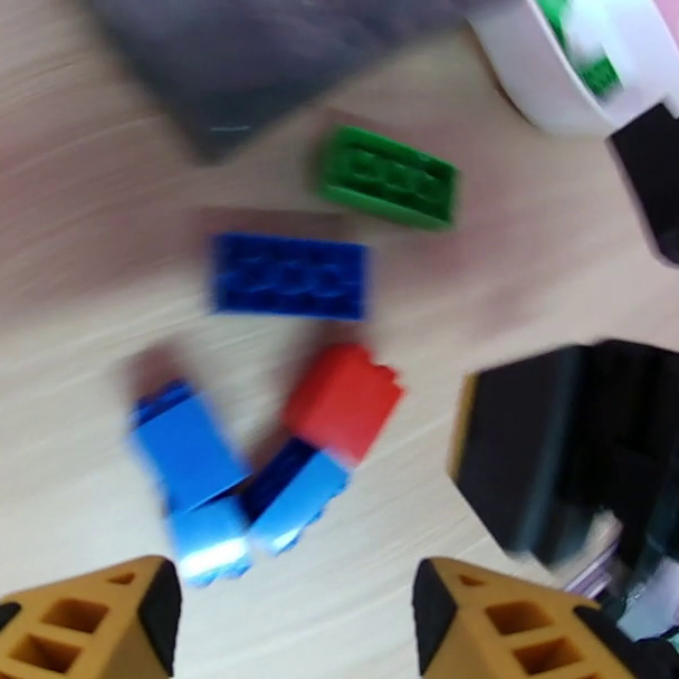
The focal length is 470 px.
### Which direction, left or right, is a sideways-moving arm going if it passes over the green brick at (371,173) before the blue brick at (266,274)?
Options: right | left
left

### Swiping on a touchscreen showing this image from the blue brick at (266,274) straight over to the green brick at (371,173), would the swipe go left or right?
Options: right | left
right

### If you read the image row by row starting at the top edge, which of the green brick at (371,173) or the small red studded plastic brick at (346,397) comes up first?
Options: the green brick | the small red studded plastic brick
the green brick

